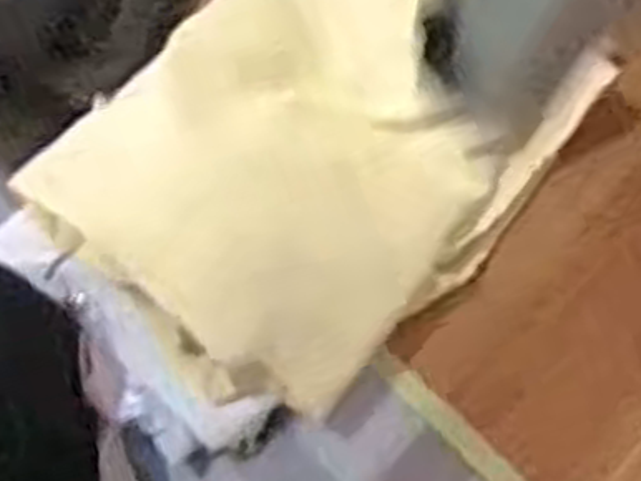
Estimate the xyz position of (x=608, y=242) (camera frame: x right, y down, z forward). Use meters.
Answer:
(0.146, 0.001, 0.633)

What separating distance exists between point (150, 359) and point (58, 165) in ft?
0.332

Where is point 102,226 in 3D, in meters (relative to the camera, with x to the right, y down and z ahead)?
(-0.101, -0.007, 0.605)

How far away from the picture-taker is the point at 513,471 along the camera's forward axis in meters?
0.604

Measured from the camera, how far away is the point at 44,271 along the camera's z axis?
2.047 feet

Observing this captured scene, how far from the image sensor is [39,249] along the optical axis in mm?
625

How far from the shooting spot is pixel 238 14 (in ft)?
2.141

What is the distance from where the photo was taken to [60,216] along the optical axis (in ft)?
1.983

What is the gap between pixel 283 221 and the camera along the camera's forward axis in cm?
61.8

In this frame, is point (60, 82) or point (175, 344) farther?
point (60, 82)

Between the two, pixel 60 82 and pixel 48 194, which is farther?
pixel 60 82

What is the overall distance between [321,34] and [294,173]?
0.077 m

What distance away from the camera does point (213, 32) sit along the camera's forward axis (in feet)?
2.134

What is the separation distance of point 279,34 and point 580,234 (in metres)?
0.184

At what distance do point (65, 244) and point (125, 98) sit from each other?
7.8cm

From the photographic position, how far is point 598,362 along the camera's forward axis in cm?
61.4

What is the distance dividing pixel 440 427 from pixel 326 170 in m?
0.138

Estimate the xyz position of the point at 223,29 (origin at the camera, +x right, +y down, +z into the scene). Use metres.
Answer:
(-0.049, -0.108, 0.652)

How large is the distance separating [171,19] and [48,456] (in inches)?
9.29

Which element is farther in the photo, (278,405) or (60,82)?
(60,82)

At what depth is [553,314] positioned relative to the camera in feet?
2.054
